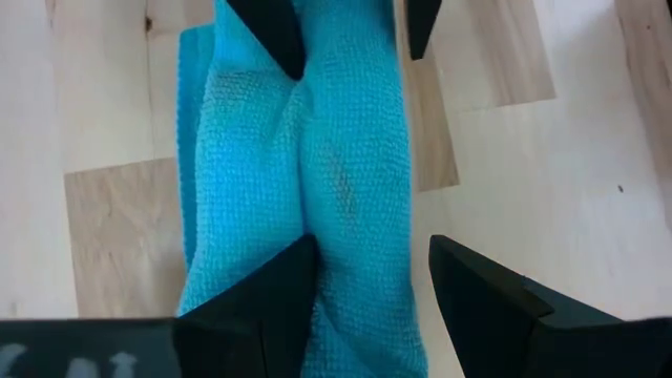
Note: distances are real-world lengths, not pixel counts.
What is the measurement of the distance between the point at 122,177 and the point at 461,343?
4.45 inches

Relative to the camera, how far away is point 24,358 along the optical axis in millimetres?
36

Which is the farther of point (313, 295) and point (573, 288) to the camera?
point (573, 288)

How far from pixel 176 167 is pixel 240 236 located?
0.035 m

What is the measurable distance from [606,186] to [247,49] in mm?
134

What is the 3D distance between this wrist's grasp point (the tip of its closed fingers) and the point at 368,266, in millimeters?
9

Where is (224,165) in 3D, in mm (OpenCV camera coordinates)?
(-34, -8, 101)

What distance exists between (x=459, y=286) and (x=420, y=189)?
0.041 metres

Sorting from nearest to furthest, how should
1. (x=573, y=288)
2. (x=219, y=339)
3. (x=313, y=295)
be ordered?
(x=219, y=339) → (x=313, y=295) → (x=573, y=288)

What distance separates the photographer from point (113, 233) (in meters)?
0.109

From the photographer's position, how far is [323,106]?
10.6 centimetres

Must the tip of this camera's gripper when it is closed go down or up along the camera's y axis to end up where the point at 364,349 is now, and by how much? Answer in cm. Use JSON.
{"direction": "down", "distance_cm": 2.7}

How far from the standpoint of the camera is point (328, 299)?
103mm

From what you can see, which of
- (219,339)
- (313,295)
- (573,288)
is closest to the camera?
(219,339)

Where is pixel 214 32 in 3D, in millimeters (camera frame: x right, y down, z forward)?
(-41, -53, 111)

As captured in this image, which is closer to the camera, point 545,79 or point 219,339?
point 219,339

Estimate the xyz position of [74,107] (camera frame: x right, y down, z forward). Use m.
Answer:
(-0.087, -0.028, 0.111)

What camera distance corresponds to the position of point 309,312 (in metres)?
0.093

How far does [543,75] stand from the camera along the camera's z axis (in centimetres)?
12.2

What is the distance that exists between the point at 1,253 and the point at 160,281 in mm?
50

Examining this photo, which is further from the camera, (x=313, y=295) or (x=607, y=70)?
(x=607, y=70)

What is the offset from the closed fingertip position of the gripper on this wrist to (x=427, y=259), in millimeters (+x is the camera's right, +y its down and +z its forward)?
(20, 4, 6)

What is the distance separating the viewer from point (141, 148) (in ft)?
0.365

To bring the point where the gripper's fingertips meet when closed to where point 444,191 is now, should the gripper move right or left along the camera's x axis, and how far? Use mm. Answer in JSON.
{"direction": "right", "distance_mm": 26}

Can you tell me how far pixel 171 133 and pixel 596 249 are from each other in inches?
5.99

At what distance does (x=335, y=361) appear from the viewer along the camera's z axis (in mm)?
100

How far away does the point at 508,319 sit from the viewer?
2.51 inches
